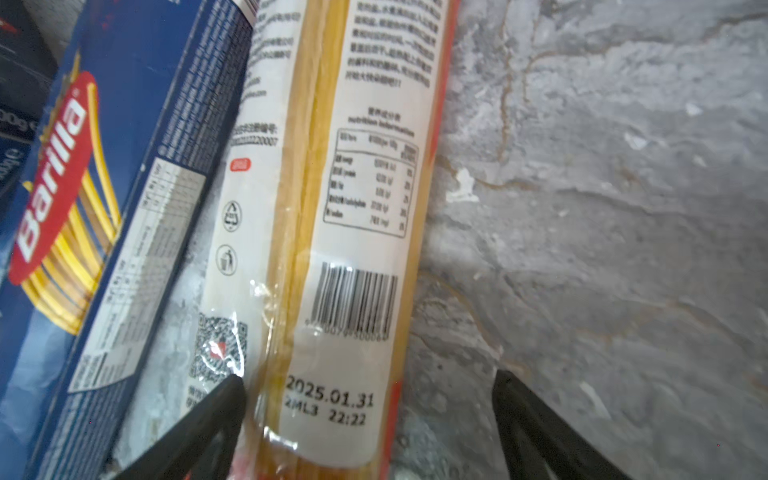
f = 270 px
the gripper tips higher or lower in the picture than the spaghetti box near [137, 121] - lower
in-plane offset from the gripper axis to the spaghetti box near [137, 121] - left 8.7 centimeters, up 7.8 centimeters
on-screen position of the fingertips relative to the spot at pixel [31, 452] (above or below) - above
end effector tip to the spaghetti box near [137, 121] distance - 12.8 centimeters
